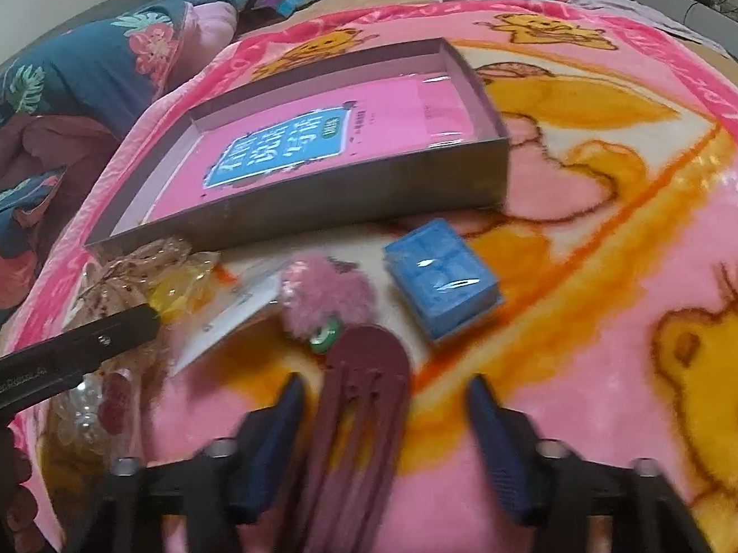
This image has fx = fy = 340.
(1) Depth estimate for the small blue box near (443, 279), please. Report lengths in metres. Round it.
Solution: 0.12 metres
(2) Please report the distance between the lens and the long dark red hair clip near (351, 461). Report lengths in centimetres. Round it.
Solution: 10 centimetres
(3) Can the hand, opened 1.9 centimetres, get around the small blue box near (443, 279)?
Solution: no
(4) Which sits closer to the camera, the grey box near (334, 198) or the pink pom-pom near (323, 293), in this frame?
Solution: the pink pom-pom
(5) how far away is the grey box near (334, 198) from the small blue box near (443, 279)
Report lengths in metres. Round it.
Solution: 0.08 metres
